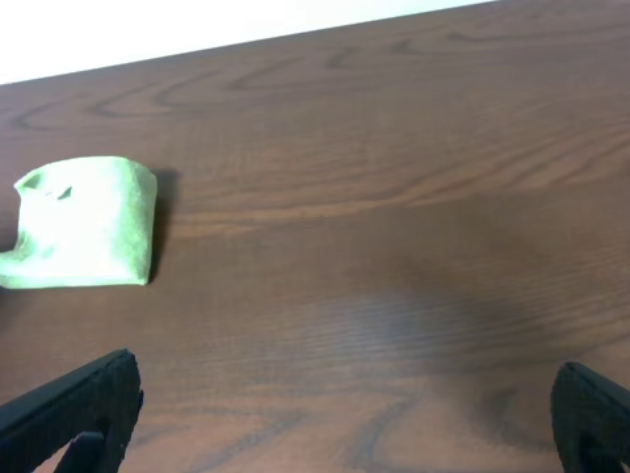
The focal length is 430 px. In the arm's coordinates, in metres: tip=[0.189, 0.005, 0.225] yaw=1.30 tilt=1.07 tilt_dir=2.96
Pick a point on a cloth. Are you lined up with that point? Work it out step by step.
Cloth: pixel (83, 245)
Where the gripper would land if it went straight down: below the picture
Error right in the picture ≈ -0.275 m
Error up in the picture ≈ 0.194 m
Picture right, in the arm's axes = (cos(yaw), sin(yaw)) = (cos(1.30), sin(1.30)) = (0.267, 0.964)
Picture up, in the arm's axes = (-sin(yaw), cos(yaw)) = (-0.964, 0.267)
Move = error right · picture right + error up · picture up = -0.275 · (0.267, 0.964) + 0.194 · (-0.964, 0.267) = (-0.260, -0.213) m
Goal = tip + move = (0.189, 0.005) + (-0.260, -0.213) = (-0.071, -0.208) m
Length of the move = √((-0.260)² + (-0.213)²) = 0.336 m
Lined up (within 0.02 m)? 0.336 ≥ 0.02, so no
